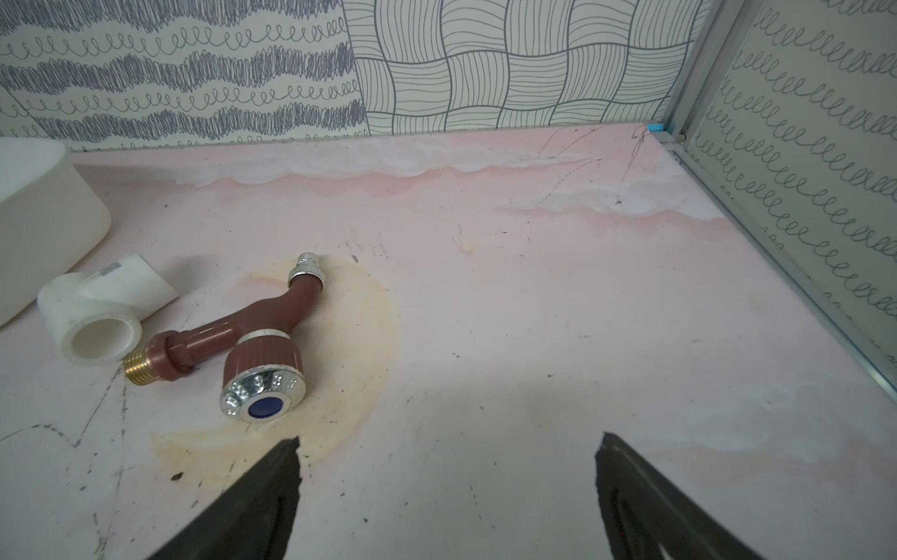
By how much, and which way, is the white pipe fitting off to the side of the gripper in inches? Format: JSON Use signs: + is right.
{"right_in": -8.0}

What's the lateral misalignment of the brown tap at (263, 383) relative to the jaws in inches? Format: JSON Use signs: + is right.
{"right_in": -3.5}

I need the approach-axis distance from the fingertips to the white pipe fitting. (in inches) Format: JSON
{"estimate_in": 3.5}

